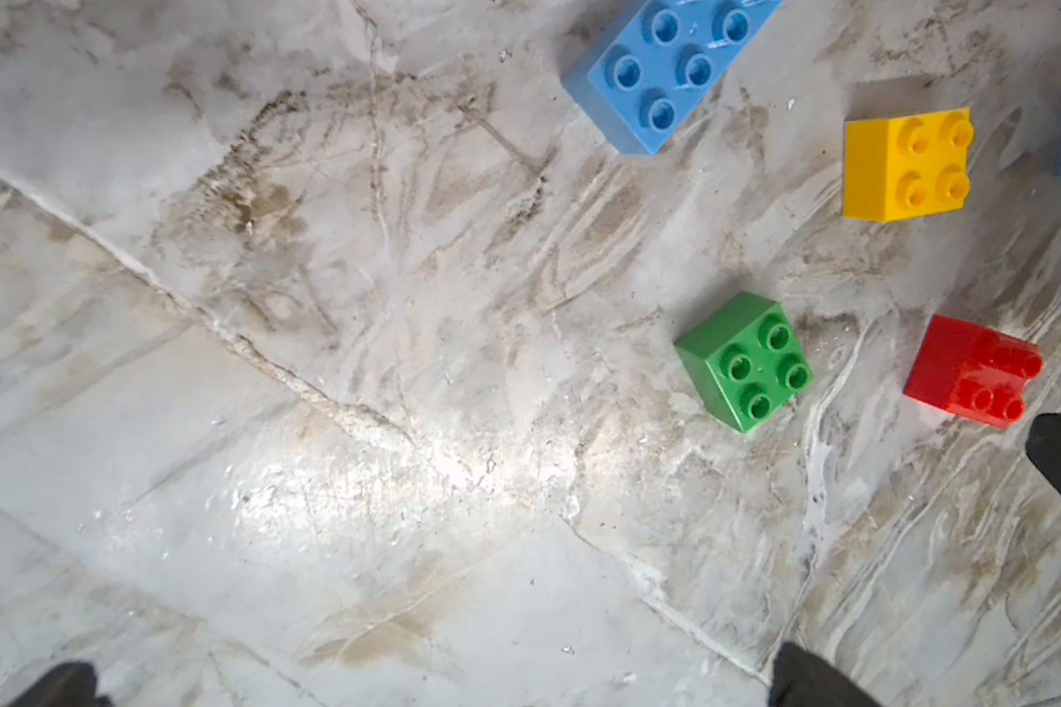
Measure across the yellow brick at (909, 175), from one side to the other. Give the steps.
Physical span ≈ 3.1 cm
Opposite edges: (902, 117), (914, 216)
Span in pixels = √((914 − 902)² + (216 − 117)²) = 100 px
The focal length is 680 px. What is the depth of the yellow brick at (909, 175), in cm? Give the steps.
Distance = focal length × physical span ÷ span in pixels = 680 × 3.1 ÷ 100 = 21.1 cm
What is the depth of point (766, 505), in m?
0.265
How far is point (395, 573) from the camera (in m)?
0.236
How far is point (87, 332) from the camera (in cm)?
19.8
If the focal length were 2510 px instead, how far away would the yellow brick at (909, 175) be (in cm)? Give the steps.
Distance = focal length × physical span ÷ span in pixels = 2510 × 3.1 ÷ 100 = 77.8 cm
